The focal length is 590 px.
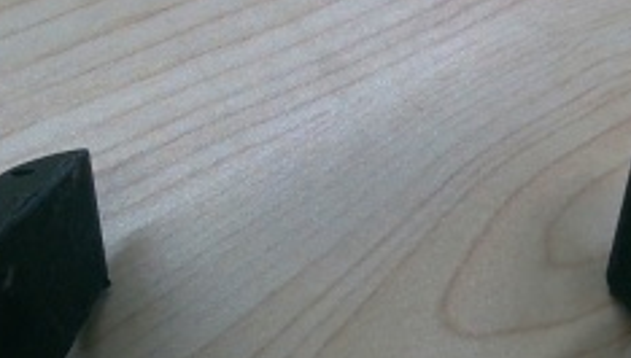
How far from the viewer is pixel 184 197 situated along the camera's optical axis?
0.106 m

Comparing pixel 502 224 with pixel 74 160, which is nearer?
pixel 74 160

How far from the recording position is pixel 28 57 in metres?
0.119

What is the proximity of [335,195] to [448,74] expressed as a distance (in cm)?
3.5

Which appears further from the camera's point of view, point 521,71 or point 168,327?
point 521,71

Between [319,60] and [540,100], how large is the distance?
0.145 ft

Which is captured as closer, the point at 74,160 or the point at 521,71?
the point at 74,160

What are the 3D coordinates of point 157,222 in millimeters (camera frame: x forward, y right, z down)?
(104, -28, 8)

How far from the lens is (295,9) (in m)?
0.124

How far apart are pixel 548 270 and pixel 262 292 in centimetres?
5.0

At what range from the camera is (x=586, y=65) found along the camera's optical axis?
11.8 cm

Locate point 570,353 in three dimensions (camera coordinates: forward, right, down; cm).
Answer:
(9.5, 4.2, 2.9)

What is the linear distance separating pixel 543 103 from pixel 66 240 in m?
0.089

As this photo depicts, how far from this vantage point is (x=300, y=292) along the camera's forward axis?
0.099 meters

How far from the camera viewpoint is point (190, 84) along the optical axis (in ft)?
0.382

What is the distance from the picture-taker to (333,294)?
0.325 ft

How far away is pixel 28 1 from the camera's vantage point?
4.93 inches

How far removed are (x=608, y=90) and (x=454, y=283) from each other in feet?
0.170

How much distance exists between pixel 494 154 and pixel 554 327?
0.108ft

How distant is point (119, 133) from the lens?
112mm

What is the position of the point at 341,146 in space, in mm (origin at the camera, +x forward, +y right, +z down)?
(111, 5, -6)
